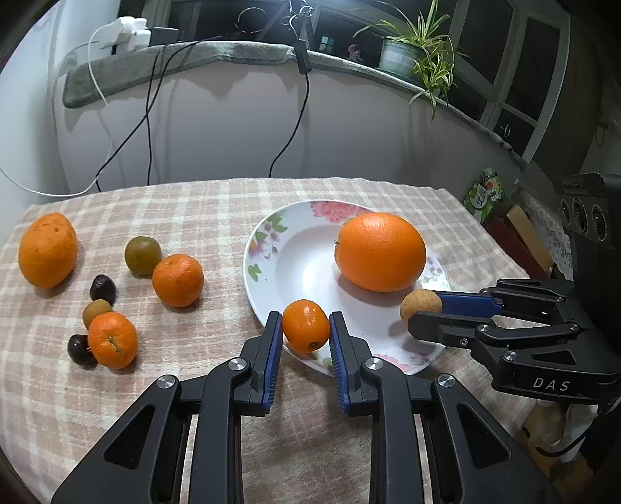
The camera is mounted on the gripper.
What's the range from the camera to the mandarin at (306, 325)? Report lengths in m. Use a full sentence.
The mandarin at (306, 325) lies at roughly 0.109 m from the camera.
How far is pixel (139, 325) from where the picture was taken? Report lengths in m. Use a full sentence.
Pixel (139, 325) has a depth from the camera of 0.140 m.
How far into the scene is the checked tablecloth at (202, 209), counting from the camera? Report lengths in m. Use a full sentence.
Judging by eye, the checked tablecloth at (202, 209) is 0.242 m from the camera.
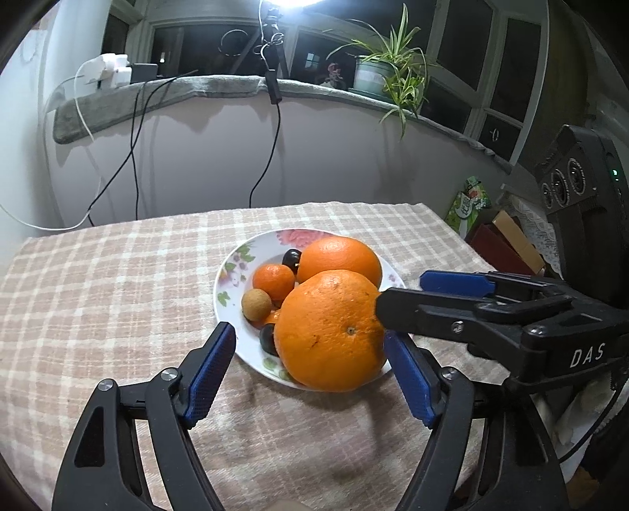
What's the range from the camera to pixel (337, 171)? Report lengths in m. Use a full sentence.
Pixel (337, 171) lies at roughly 0.533 m from the camera.
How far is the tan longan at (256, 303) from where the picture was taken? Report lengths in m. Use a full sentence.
The tan longan at (256, 303) has a depth from the camera of 0.179 m.
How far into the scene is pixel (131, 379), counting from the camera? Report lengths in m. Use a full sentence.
Judging by eye, pixel (131, 379) is 0.135 m from the camera.
